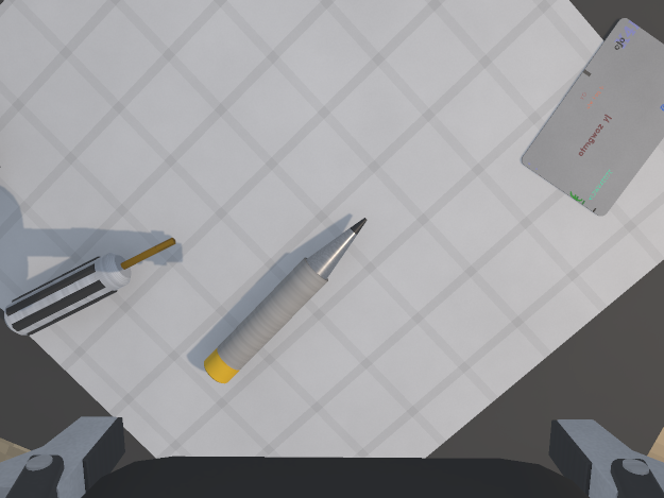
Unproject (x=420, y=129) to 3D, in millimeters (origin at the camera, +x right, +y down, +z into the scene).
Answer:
(46, -63, 267)

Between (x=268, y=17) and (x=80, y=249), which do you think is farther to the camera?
(x=80, y=249)

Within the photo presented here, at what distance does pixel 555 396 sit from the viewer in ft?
0.937

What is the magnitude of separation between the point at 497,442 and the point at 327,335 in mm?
115

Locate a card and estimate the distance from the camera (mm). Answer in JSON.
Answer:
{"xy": [608, 120], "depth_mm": 262}

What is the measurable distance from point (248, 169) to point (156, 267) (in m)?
0.075

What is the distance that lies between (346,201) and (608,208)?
0.451 ft

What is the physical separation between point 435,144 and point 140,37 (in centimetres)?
16.3

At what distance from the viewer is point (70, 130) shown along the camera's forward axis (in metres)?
0.275

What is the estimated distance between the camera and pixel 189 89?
0.883 ft

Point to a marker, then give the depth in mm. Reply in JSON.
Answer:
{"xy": [277, 308], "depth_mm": 266}

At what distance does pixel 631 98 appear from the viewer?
260mm

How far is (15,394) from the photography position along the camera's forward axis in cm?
29.9

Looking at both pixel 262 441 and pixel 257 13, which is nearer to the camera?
pixel 257 13

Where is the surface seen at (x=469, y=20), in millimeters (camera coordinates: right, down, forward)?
(69, -116, 259)

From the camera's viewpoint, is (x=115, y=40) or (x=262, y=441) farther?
(x=262, y=441)

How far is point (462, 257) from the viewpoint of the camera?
0.276 metres

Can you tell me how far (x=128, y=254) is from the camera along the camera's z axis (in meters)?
0.283

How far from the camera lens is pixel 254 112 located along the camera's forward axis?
269 millimetres

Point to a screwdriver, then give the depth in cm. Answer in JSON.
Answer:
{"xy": [73, 291], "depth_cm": 26.6}
